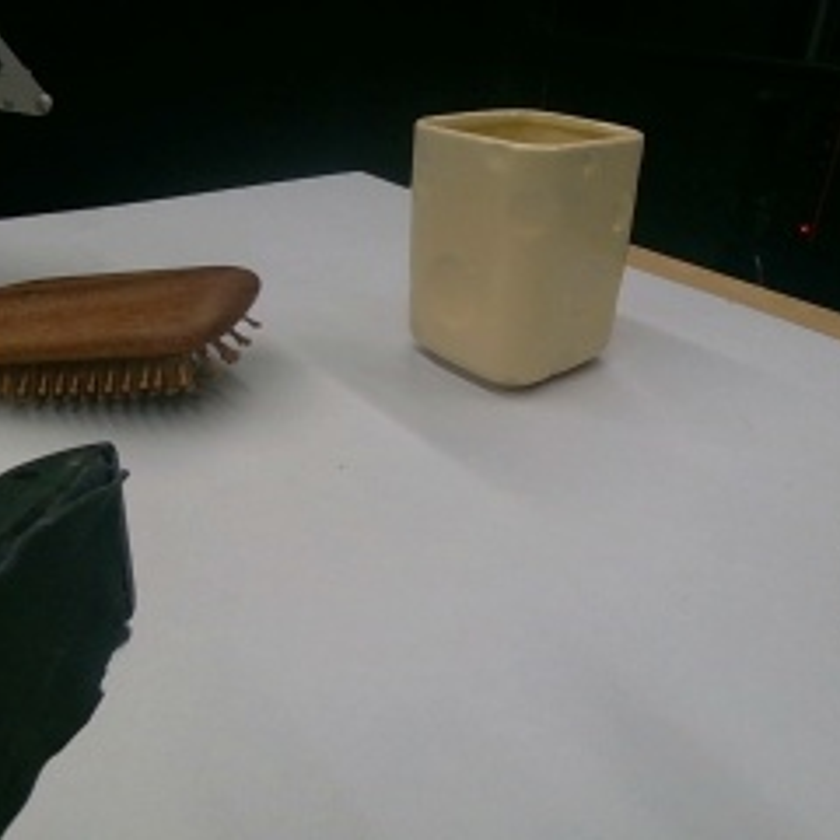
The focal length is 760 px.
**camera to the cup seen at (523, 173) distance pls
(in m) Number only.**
0.300

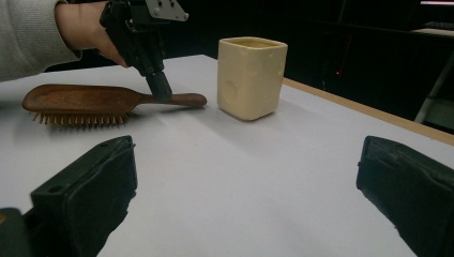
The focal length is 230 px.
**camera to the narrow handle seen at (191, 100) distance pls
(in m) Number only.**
0.374

